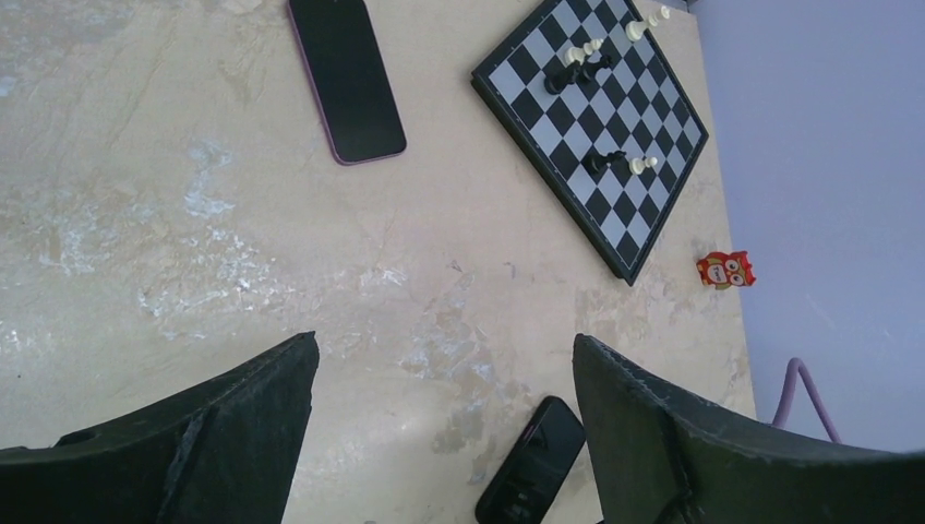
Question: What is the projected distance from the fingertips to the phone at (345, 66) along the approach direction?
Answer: ~0.318 meters

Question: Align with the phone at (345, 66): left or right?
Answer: left

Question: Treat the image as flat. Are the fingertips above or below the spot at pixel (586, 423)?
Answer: above

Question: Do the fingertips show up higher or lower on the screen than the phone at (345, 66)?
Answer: lower

